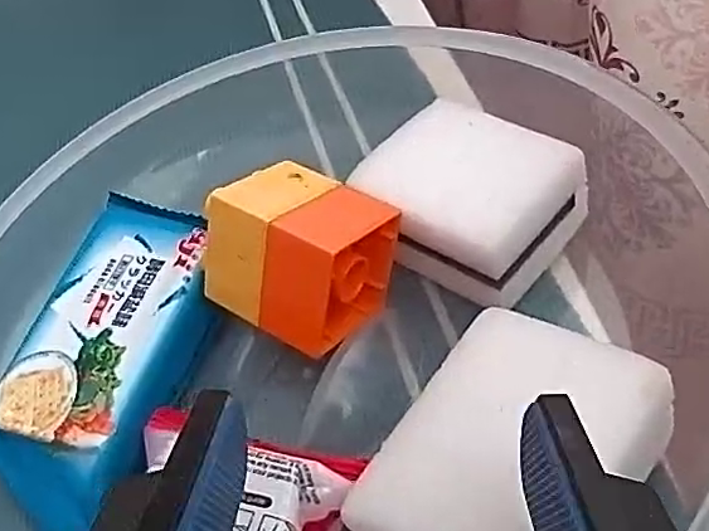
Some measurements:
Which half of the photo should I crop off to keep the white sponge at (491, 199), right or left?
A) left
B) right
A)
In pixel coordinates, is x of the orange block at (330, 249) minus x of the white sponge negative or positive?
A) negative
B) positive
A)
